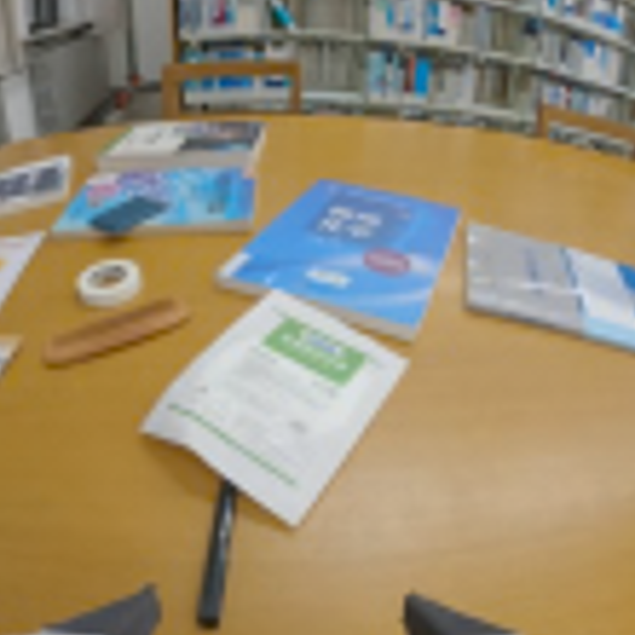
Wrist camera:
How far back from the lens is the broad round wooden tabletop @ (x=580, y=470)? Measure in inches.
13.4 in
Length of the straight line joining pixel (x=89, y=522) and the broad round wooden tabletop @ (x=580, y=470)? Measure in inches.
14.1 in
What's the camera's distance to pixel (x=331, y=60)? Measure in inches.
98.3 in
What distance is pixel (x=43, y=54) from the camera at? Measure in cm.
268.9 cm
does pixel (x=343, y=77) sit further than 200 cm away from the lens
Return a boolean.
true
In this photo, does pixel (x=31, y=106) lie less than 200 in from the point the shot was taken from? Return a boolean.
true
